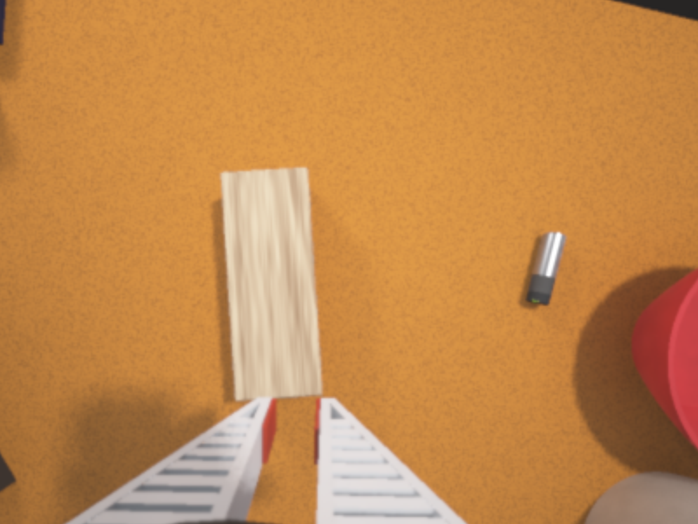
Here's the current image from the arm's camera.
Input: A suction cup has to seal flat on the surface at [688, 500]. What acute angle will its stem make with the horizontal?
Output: approx. 10°
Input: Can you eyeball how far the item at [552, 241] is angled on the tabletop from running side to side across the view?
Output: approx. 75°
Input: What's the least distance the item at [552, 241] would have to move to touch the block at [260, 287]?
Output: approx. 15.0 cm
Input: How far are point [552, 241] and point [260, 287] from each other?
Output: approx. 20.2 cm
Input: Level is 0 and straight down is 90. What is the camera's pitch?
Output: approx. 83°
